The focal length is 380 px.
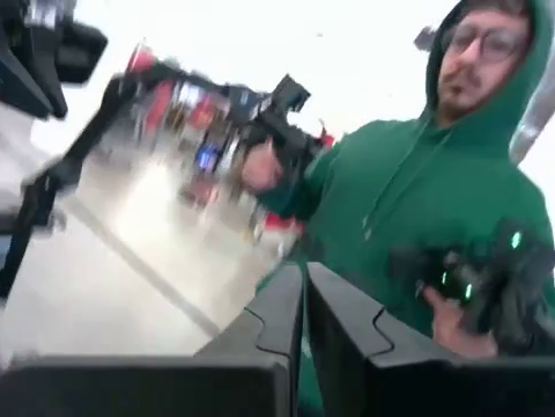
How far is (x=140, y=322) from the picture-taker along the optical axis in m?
2.216

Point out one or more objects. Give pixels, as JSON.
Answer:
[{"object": "green hoodie", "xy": [419, 198]}]

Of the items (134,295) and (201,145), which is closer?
(134,295)

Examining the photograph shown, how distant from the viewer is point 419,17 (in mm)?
3558

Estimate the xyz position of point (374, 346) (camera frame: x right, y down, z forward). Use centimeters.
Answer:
(1.6, 2.2, 6.0)

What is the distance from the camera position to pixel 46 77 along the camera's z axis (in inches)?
10.28

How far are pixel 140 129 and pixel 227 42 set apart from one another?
236.6cm

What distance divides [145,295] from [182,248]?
3.388 ft

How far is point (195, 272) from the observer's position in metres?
3.156

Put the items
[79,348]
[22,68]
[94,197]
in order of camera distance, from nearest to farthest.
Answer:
[22,68]
[79,348]
[94,197]

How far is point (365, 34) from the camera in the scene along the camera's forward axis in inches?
144.66

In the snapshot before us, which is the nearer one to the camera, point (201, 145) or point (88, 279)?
point (88, 279)

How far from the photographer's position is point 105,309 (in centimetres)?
218.0

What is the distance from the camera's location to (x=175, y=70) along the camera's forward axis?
67.5cm

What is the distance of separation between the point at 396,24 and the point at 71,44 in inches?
153.10

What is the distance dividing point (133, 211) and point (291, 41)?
2.379 meters

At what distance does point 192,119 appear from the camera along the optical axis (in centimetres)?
562.1

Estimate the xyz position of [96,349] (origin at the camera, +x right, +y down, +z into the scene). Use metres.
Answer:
(-0.915, 0.710, 1.855)
